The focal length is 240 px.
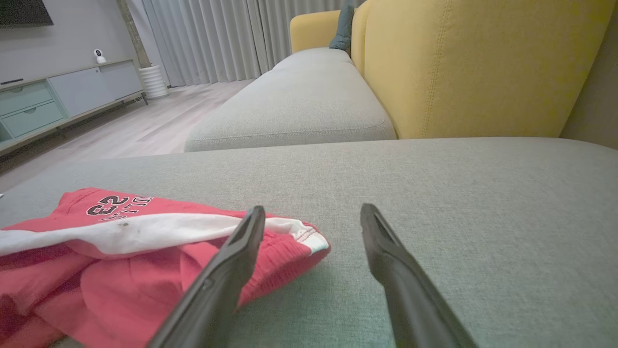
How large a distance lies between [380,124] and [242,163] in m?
0.37

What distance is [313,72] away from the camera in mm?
1045

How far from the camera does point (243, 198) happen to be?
0.26 meters

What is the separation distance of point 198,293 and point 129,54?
3.96 meters

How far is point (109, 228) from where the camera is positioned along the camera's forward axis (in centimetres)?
14.8

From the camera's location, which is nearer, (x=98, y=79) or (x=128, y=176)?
(x=128, y=176)

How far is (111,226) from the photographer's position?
149 millimetres

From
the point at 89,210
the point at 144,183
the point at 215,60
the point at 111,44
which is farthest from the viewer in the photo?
the point at 215,60

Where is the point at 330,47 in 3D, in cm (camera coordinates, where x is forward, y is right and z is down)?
(210.9, 19.3, -130.3)

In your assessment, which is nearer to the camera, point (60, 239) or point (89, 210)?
point (60, 239)

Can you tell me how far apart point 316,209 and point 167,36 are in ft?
14.03

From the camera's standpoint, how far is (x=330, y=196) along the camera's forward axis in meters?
0.25

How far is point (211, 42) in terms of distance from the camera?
3278 millimetres

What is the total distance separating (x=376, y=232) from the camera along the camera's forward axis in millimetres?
89

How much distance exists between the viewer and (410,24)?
1.614 feet

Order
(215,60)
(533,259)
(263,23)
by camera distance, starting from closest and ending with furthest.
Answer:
(533,259)
(263,23)
(215,60)

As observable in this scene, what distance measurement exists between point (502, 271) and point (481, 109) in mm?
394

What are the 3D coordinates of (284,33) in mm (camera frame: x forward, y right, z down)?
(3162, -338, -2155)

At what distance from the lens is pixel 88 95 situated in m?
2.04

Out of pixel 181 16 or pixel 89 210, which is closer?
pixel 89 210

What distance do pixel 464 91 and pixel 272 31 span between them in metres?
3.46

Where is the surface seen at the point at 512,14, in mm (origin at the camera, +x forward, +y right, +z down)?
(356, 322, -285)

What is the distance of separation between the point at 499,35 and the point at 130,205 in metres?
0.58
